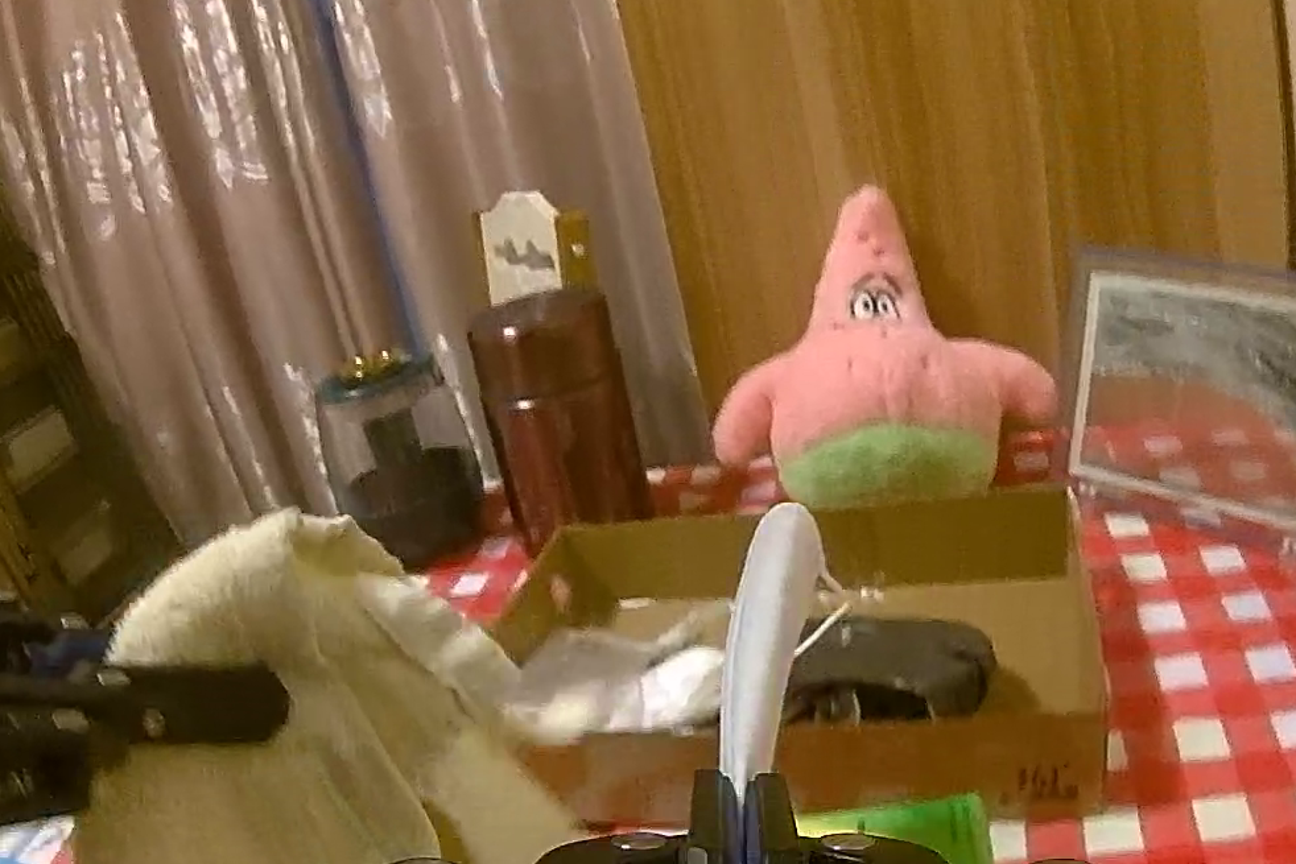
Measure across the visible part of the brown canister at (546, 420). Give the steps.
Real size ≈ 10.7 cm
Endpoints: (490, 433), (629, 401)
Size in the image = sqrt((629 - 490)^2 + (433 - 401)^2) = 143 px
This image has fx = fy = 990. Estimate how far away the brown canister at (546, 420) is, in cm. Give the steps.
Distance = focal length * real size / size in the image = 990 * 10.7 / 143 = 74.1 cm
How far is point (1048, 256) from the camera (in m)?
0.72
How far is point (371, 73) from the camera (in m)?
1.53
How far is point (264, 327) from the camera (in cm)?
184.2
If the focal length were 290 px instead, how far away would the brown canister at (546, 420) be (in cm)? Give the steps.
Distance = focal length * real size / size in the image = 290 * 10.7 / 143 = 21.7 cm
